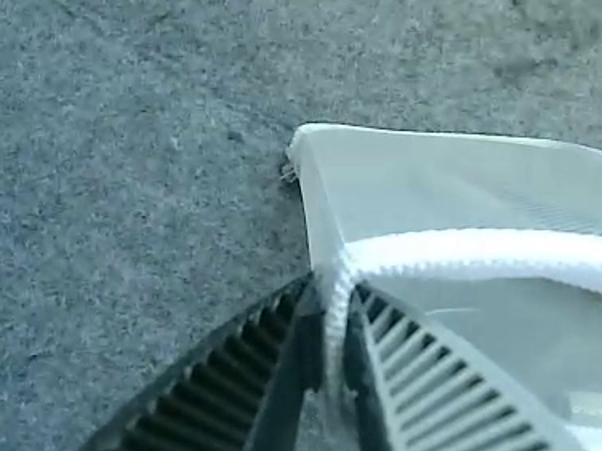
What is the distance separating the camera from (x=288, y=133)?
31.9 cm

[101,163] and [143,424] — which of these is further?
[101,163]

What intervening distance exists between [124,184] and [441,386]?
23.7cm

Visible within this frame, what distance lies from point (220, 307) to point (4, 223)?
0.097 metres

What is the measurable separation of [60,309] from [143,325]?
34 millimetres

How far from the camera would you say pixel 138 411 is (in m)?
0.099

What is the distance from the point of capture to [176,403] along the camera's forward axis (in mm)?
101

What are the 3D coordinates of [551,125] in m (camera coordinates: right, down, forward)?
(0.114, -0.045, 0.320)

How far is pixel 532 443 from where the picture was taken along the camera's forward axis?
0.289ft

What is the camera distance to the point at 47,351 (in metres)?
0.298

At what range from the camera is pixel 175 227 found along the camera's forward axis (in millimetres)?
310

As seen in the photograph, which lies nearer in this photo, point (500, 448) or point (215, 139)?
point (500, 448)

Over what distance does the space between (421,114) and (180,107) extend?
108 mm

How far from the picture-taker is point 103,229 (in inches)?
12.20

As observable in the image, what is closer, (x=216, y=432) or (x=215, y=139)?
(x=216, y=432)

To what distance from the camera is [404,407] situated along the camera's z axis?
0.098 metres

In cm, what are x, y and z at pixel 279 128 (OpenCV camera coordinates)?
(-1.0, -4.3, 32.0)
